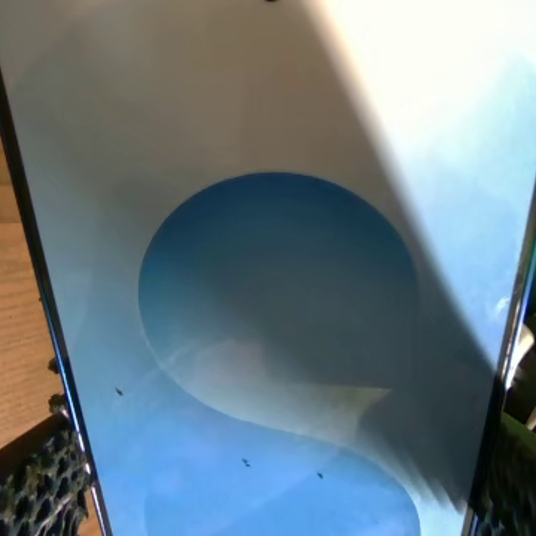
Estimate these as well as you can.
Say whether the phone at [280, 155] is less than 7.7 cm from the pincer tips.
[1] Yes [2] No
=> 1
